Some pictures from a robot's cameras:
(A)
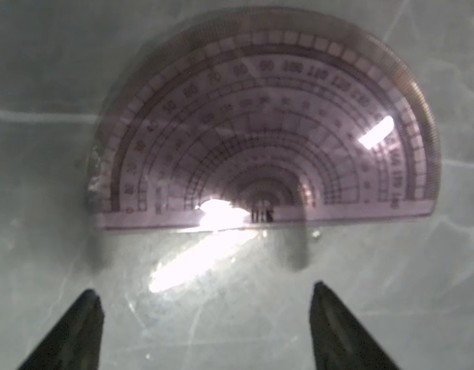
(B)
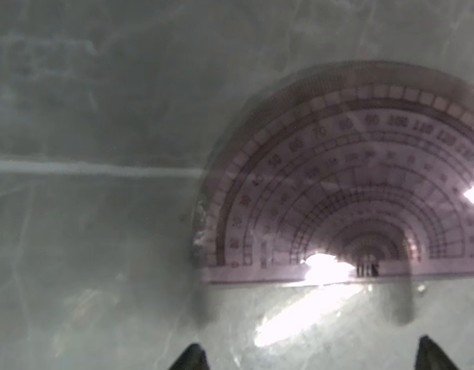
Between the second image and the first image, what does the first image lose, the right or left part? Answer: Left
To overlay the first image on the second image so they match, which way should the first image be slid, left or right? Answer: Right
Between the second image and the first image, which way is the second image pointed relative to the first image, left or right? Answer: Left
